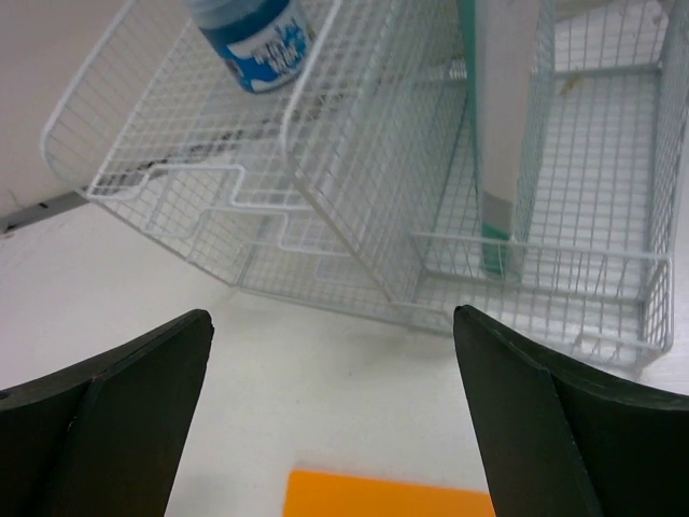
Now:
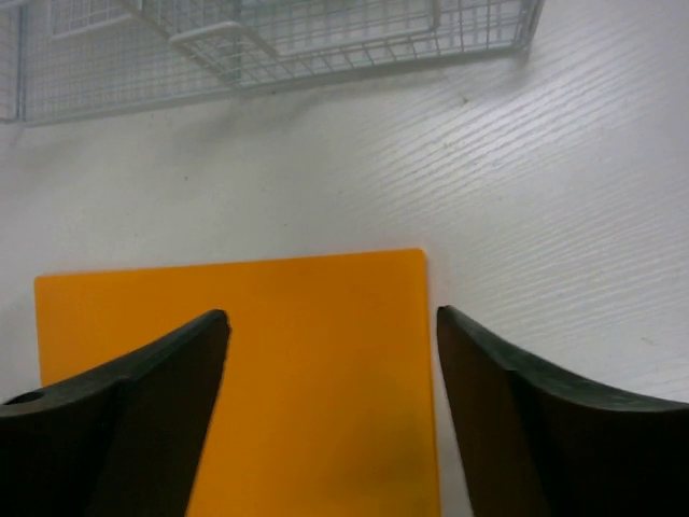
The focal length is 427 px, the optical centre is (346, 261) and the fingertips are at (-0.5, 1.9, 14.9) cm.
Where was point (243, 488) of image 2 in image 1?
out of view
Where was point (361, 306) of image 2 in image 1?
out of view
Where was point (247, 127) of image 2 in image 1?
[411, 352]
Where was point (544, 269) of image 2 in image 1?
out of view
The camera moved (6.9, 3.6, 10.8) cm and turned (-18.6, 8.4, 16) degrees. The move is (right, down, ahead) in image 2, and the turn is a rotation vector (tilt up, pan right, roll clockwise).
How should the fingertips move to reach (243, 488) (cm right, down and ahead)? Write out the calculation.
Match in image 1: out of view, so can't triangulate
Depth by eye ~ 27.8 cm
Right of the camera ~ -6.8 cm
Down from the camera ~ 14.9 cm
Offset = (right, down, depth) - fingertips = (-6.8, 14.9, 27.8) - (-0.5, 1.9, 14.9) = (-6.3, 13.0, 12.9) cm
Between the fingers? no
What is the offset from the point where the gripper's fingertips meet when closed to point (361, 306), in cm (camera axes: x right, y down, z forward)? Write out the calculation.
Match in image 1: out of view, so can't triangulate
Depth by eye ~ 25.8 cm
Right of the camera = (x - centre x) * depth / focal length = (361 - 346) * 25.8 / 427 = 0.9 cm
Down from the camera = (y - centre y) * depth / focal length = (306 - 261) * 25.8 / 427 = 2.7 cm
Offset = (right, down, depth) - fingertips = (0.9, 2.7, 25.8) - (-0.5, 1.9, 14.9) = (1.4, 0.8, 10.9) cm
Between the fingers? no
